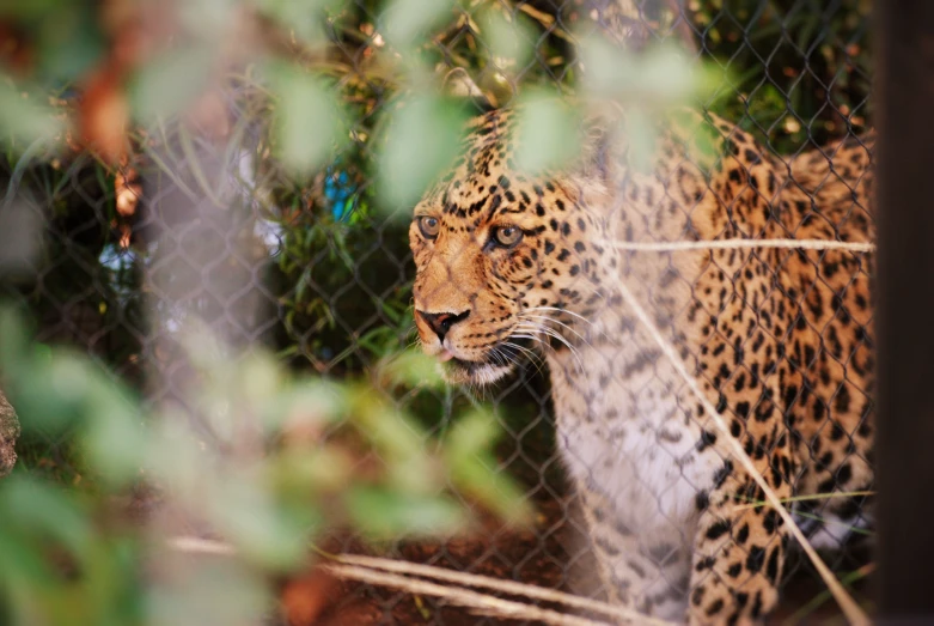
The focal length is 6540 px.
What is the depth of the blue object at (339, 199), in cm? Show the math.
Edge pixels: (331, 171), (349, 217)
True span: about 4.3 cm
Apparent span = sqrt((349 - 331)^2 + (217 - 171)^2) = 49 px
Depth = focal length * true span / apparent span = 6540 * 4.3 / 49 = 573.9 cm
